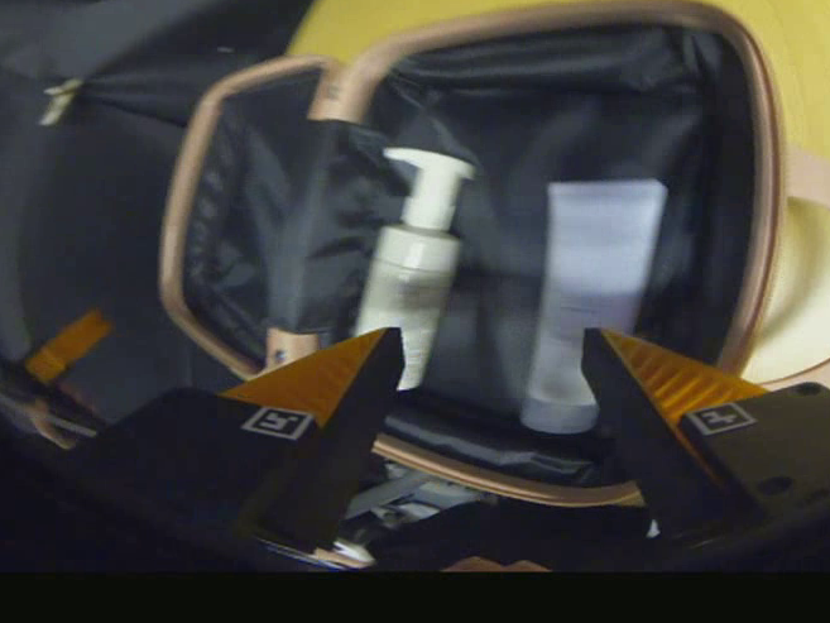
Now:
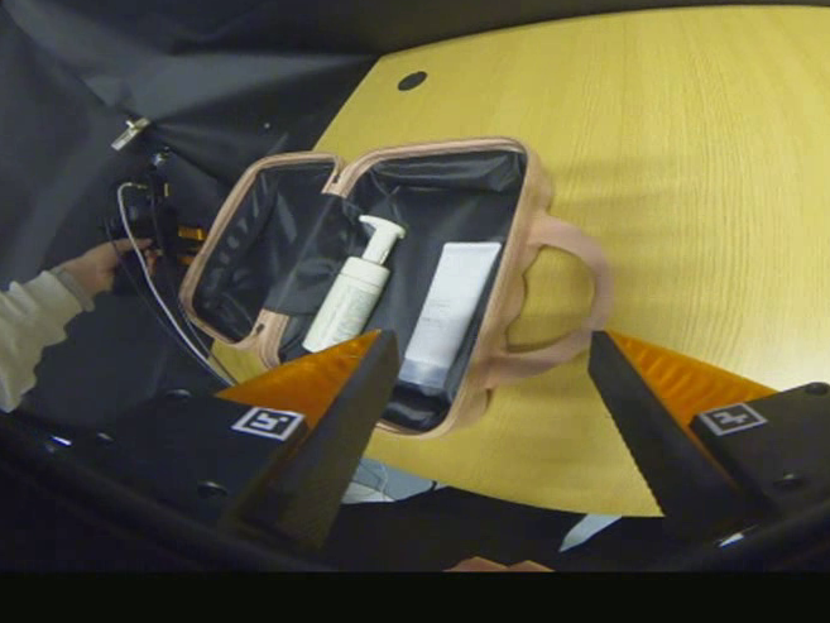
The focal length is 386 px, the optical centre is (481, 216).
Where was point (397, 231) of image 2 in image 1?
[459, 170]
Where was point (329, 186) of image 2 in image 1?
[322, 106]
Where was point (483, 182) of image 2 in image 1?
[610, 76]
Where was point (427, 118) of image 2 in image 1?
[448, 0]
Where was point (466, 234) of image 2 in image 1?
[584, 166]
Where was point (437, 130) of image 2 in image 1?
[471, 8]
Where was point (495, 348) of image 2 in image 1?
hidden
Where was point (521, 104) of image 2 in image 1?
out of view
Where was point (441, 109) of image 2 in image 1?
out of view
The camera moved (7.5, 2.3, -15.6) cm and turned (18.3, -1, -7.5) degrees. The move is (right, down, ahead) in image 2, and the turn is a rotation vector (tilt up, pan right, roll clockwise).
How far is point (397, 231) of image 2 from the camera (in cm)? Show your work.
Match in image 1: (459, 170)
Lens distortion: small
With the camera's turn undone = (459, 170) rotated by (-18.3, 1, 7.5) degrees = (464, 292)
Disparity in x = 464 − 397 = 67 px
Pixels from centre = 464 − 481 = -17 px
Depth = (focal length × move right − pixels from centre × move ahead) / disparity = (386 × 7.5 − (-17) × (-15.6)) / 67 = (2895 − 265.2) / 67 = 2629.8 / 67 = 39.3 cm
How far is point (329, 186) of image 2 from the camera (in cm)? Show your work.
Match in image 1: (322, 106)
Lens distortion: too large to triangulate
Depth ≈ 40.2 cm
